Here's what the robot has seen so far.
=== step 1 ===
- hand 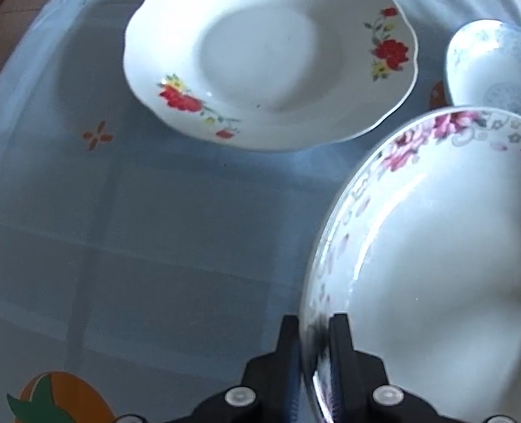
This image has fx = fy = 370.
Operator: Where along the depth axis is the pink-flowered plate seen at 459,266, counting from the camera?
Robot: 14.1 centimeters
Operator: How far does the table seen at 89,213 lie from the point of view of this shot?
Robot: 18.9 centimeters
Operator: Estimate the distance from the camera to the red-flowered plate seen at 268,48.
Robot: 22.1 centimeters
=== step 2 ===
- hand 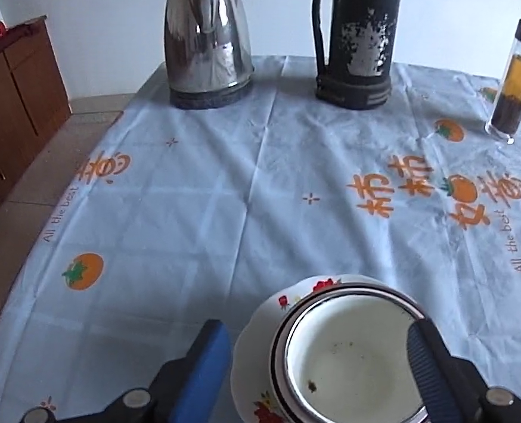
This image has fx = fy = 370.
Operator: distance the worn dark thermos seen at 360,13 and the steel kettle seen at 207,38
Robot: 24.4 centimeters
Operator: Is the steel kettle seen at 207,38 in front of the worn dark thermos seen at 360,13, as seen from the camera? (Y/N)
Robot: N
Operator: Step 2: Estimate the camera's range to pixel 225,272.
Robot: 38.3 centimeters
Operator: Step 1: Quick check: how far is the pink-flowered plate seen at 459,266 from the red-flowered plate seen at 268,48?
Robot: 17.4 centimeters
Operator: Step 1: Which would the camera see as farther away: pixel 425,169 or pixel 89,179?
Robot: pixel 89,179
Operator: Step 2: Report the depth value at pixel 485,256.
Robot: 36.7 centimeters
